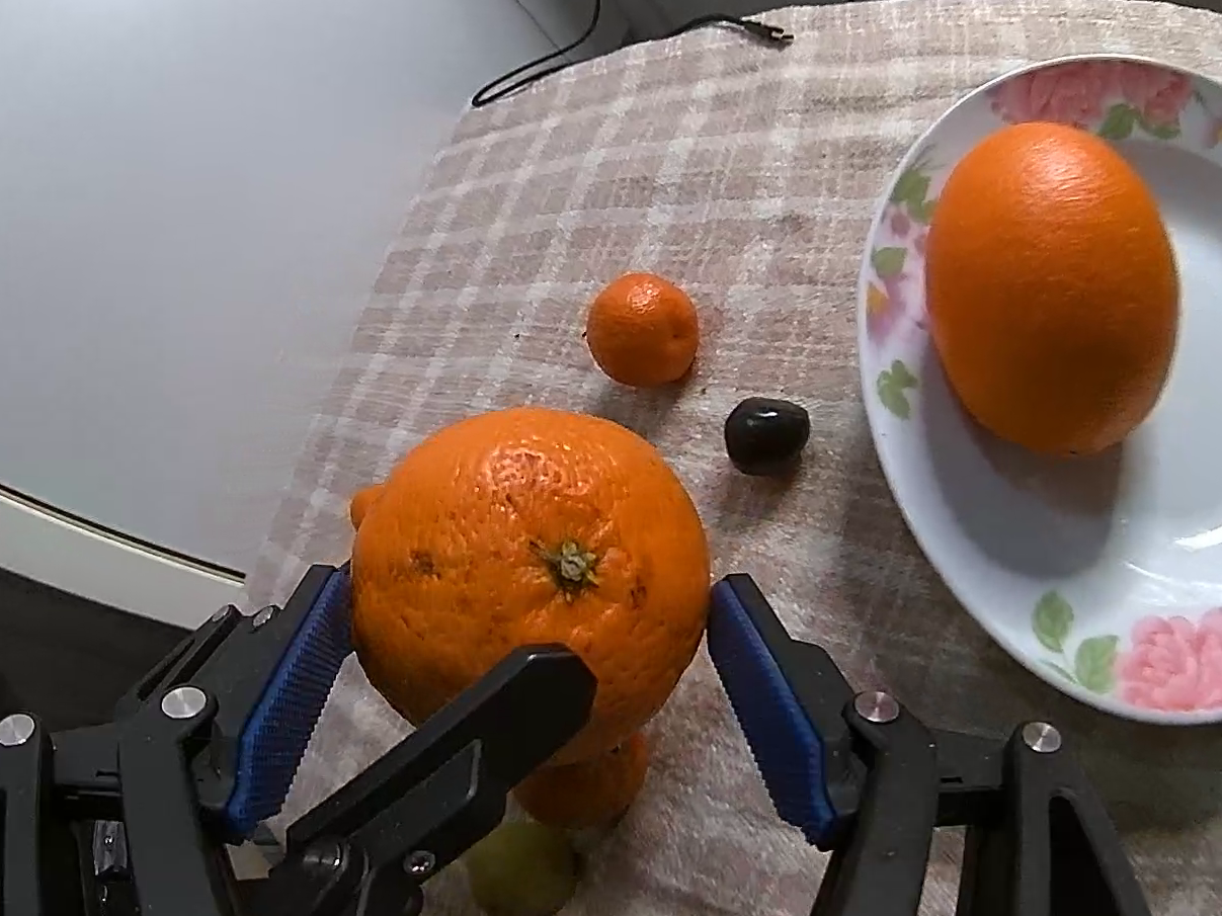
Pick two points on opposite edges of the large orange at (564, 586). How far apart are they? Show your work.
Actual size ≈ 6.7 cm
Edges: (359, 527), (703, 627)
Size in pixels = √((703 - 359)² + (627 - 527)²) = 358 px
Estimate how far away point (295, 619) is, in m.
0.10
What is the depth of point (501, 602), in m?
0.10
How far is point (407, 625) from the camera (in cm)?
10.1
